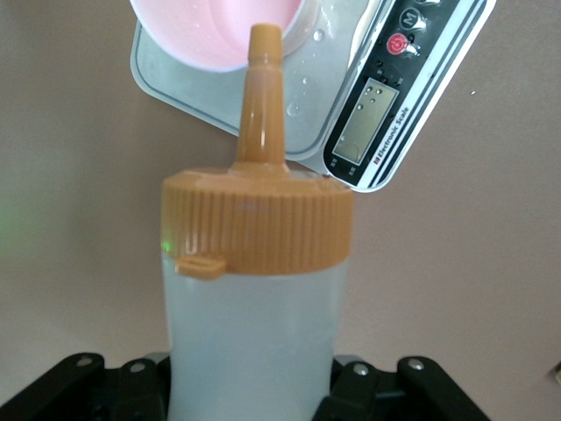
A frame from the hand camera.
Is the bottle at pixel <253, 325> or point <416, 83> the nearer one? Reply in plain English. The bottle at pixel <253, 325> is the nearer one.
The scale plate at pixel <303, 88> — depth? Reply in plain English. About 21.3 centimetres from the camera.
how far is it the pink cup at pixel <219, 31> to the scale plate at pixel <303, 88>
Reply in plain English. Roughly 5.9 centimetres.
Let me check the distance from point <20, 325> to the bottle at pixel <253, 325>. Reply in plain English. Around 51.0 centimetres.
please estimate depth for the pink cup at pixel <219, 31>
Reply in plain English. Maybe 19.4 centimetres.
